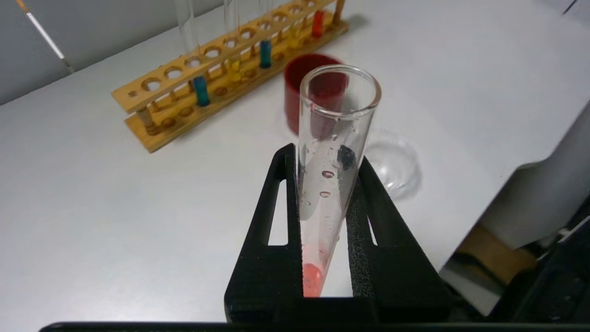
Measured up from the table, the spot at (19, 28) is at 8.0 cm.
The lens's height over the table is 34.5 cm.
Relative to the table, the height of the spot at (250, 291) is 27.0 cm.
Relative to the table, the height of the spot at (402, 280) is 27.2 cm.
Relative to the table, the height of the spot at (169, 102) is 1.5 cm.
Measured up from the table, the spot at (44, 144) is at 0.0 cm.
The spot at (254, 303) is 27.1 cm above the table.
